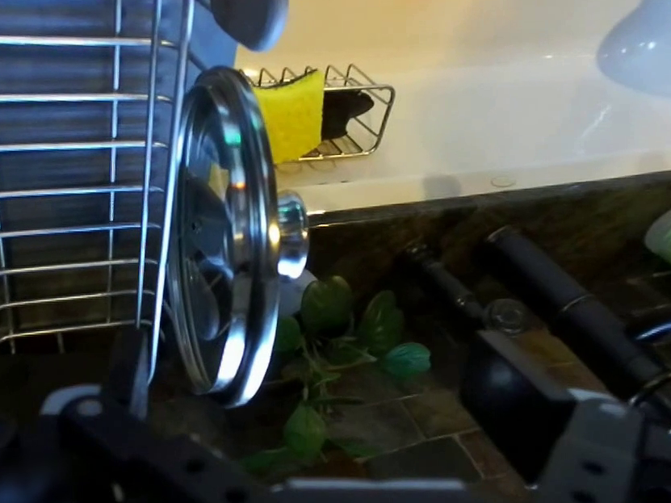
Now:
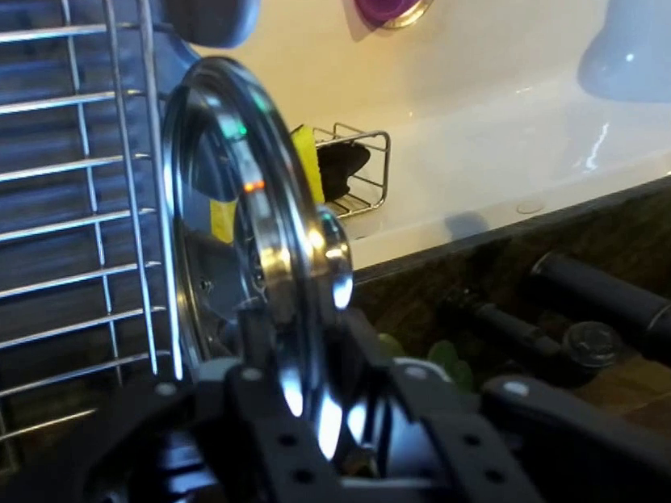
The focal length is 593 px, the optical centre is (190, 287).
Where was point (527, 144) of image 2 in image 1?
[526, 115]
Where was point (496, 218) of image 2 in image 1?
[470, 186]
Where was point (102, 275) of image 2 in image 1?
[111, 191]
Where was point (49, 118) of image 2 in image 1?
[88, 49]
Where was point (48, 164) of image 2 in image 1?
[80, 90]
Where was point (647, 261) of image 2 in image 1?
[593, 247]
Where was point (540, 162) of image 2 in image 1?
[530, 137]
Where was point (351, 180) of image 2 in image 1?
[351, 124]
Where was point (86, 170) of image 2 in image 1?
[113, 103]
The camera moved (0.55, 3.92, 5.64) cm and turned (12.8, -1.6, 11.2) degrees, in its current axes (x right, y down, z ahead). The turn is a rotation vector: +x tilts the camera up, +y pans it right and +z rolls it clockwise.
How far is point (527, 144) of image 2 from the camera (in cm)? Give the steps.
In image 1: (526, 115)
Lens distortion: small
Without the rotation = (526, 115) rotated by (-12.8, 1.6, -11.2) degrees = (505, 189)
Parallax in y = 189 - 144 = 45 px
Pixels from centre = 189 - 287 = -98 px
Depth = (focal length · move down - pixels from centre · move ahead) / parallax = (593 · 3.92 - (-98) · 5.64) / 45 = (2324.56 - (-552.72)) / 45 = 2877.28 / 45 = 63.9 cm
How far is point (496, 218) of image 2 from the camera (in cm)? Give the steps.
In image 1: (470, 186)
Lens distortion: small
Without the rotation = (470, 186) rotated by (-12.8, 1.6, -11.2) degrees = (472, 265)
Parallax in y = 265 - 218 = 47 px
Pixels from centre = 265 - 287 = -22 px
Depth = (focal length · move down - pixels from centre · move ahead) / parallax = (593 · 3.92 - (-22) · 5.64) / 47 = (2324.56 - (-124.08)) / 47 = 2448.64 / 47 = 52.1 cm
